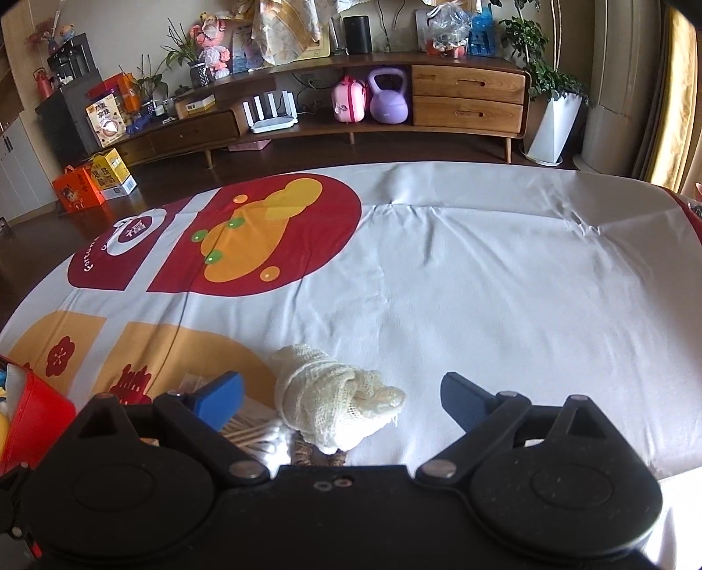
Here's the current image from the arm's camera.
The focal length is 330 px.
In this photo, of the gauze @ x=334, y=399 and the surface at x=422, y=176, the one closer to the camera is the gauze @ x=334, y=399.
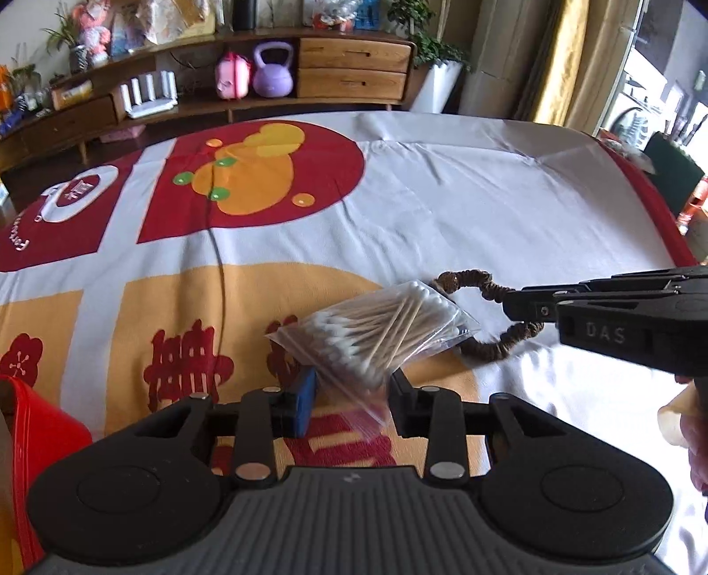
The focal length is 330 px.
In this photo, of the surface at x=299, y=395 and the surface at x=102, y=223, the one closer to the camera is the surface at x=299, y=395.
